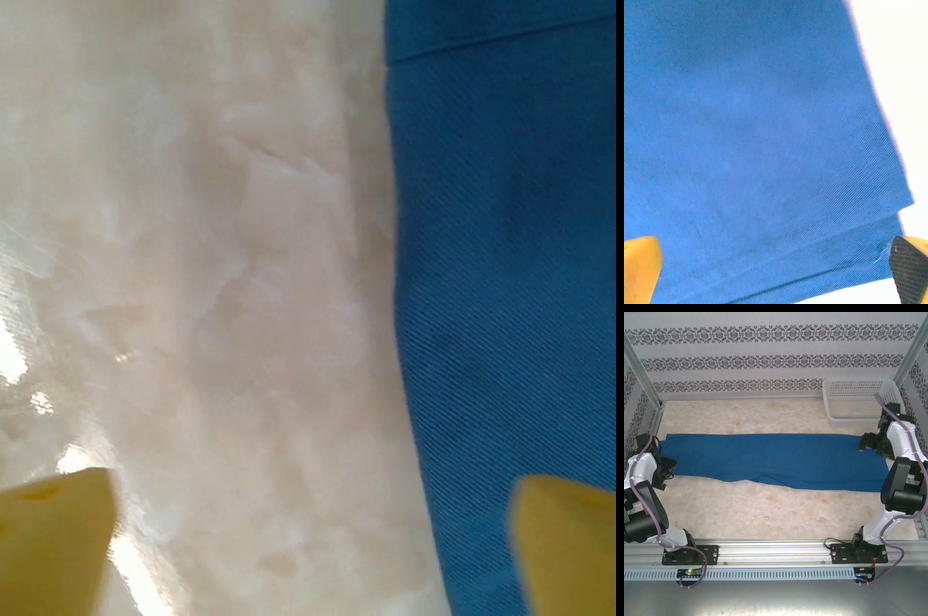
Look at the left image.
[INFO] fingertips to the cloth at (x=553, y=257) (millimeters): 102
